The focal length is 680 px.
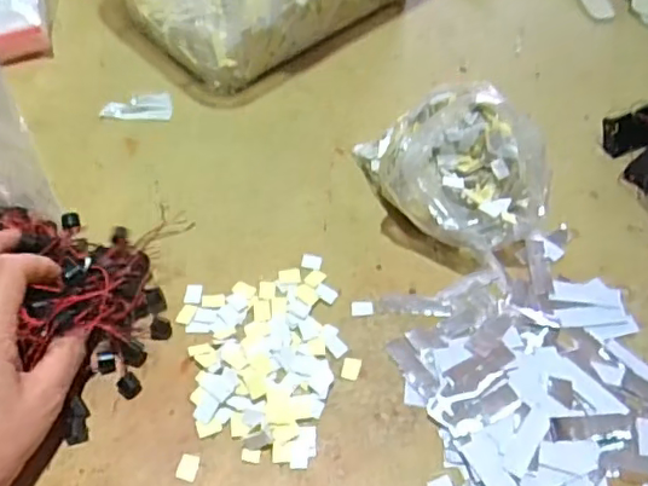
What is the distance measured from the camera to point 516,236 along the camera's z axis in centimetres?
45.3

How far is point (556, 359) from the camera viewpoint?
1.395 feet

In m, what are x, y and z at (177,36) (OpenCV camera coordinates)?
(-0.123, -0.172, 0.569)

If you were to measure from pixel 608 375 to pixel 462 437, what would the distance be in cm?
10.5

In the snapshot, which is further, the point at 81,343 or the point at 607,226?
the point at 607,226

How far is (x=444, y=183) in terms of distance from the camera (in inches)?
17.80

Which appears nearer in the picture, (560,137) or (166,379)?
(166,379)

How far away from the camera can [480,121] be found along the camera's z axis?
0.48 m

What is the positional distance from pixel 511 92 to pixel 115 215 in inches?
13.53

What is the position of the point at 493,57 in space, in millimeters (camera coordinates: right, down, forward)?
(151, -165, 607)

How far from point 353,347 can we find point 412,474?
0.281 ft

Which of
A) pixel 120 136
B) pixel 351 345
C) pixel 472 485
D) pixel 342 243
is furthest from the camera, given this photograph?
pixel 120 136

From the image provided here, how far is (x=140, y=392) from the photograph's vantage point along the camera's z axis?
40.3cm

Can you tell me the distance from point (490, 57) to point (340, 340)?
32.0 cm

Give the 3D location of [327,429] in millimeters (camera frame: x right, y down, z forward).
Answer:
(2, 108, 394)

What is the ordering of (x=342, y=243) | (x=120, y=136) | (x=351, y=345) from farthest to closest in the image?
(x=120, y=136) → (x=342, y=243) → (x=351, y=345)

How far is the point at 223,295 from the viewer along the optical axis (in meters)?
0.44

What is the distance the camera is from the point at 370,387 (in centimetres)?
41.2

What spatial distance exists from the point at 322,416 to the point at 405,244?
0.14 metres

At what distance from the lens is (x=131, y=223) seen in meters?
0.47

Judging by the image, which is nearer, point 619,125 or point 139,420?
point 139,420

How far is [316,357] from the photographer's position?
41.8cm

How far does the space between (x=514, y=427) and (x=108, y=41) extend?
463mm
